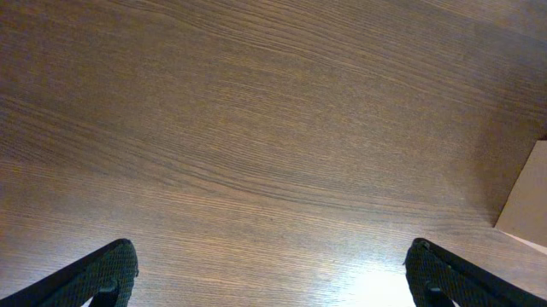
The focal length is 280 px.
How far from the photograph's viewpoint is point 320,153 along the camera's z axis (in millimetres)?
326

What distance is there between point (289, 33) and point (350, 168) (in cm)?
17.1

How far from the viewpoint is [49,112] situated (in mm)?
275

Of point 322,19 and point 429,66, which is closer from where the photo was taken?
point 322,19

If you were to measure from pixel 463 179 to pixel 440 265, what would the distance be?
349 millimetres

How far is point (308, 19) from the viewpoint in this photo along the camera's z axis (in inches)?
12.25

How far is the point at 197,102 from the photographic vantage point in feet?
0.978

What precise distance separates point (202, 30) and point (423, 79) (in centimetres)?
26.7

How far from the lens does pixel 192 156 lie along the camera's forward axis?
30.2 cm

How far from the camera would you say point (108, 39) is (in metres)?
0.279

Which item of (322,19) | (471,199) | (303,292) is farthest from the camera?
(471,199)

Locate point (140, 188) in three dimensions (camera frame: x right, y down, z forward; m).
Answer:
(-0.143, 0.036, 0.295)

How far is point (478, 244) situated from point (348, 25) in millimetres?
337

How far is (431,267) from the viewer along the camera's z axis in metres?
0.081

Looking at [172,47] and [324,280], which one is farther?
[324,280]

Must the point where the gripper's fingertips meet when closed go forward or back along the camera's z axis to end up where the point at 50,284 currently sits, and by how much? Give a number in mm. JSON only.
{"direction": "back", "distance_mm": 32}

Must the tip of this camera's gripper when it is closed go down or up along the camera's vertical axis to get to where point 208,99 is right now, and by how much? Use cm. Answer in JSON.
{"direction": "up", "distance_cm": 9.3}

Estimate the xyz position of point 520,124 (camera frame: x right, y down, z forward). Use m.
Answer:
(0.332, -0.041, 0.370)

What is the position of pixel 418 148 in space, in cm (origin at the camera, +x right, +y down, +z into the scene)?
(18.0, -0.7, 34.7)

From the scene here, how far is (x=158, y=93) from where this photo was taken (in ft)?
0.955

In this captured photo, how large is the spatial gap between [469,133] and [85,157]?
17.97 inches

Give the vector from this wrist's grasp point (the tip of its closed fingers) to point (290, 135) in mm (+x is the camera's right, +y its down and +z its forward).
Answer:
(19, -56, 223)

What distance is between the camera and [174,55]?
0.954ft

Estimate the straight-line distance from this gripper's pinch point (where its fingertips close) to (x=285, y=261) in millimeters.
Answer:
252

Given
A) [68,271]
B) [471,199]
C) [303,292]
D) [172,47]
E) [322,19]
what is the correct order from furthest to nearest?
[471,199], [303,292], [322,19], [172,47], [68,271]

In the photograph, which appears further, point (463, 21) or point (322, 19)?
point (463, 21)

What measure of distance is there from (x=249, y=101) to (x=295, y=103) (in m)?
0.051
